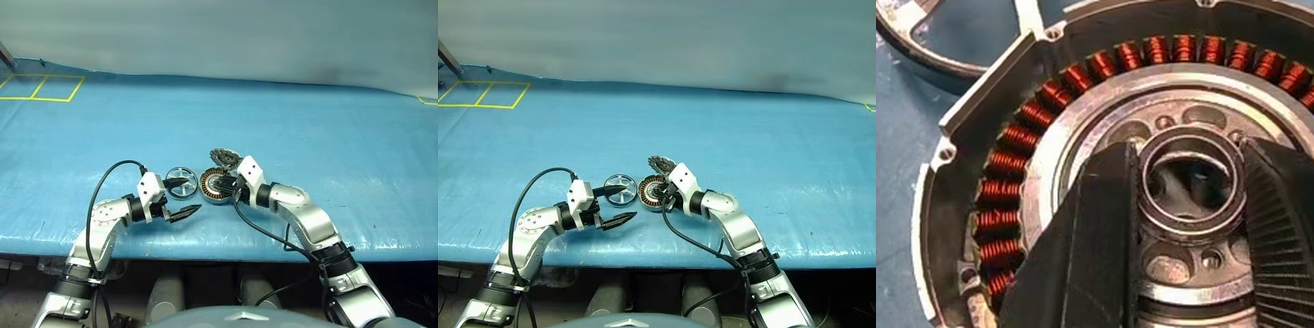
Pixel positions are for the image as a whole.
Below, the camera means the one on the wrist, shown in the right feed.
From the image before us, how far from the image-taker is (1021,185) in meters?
0.11

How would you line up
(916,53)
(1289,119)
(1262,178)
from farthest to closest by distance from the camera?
1. (916,53)
2. (1289,119)
3. (1262,178)

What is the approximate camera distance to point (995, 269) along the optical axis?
10.5cm

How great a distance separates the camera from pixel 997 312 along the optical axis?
10.2 centimetres

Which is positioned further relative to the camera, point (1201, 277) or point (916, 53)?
point (916, 53)

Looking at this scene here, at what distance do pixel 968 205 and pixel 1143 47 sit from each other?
0.05m

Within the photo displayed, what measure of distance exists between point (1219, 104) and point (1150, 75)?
16 mm

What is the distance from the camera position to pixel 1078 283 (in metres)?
0.07

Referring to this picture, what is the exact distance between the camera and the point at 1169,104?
0.372ft

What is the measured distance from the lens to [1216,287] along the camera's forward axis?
0.10 metres

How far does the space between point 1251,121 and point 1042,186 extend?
0.04m

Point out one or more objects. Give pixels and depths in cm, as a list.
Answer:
- motor housing (1176, 227): 9.7 cm

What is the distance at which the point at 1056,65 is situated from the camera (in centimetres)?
12.5

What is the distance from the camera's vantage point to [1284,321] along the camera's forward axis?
0.253 ft

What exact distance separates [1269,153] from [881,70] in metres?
0.12

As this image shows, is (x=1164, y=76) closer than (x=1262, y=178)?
No

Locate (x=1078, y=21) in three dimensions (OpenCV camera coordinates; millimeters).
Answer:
(-4, -31, 123)

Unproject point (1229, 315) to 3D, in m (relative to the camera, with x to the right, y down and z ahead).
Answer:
(0.021, 0.024, 0.094)
